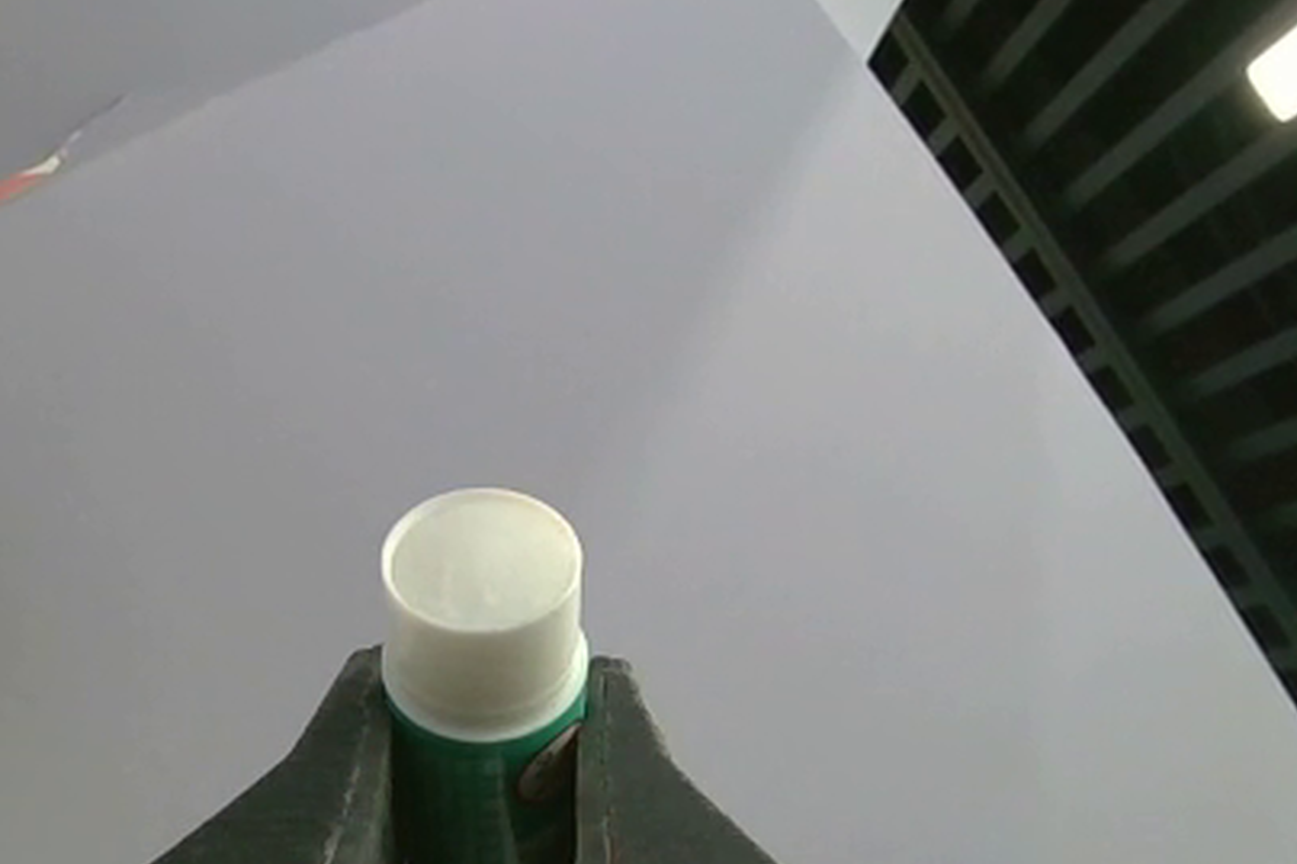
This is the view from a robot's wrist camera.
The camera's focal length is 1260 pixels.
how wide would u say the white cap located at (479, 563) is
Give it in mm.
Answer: 17 mm
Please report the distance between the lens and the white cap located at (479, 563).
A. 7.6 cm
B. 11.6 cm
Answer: B
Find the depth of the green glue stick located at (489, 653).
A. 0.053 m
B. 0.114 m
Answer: B
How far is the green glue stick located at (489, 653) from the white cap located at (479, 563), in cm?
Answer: 0.8 cm
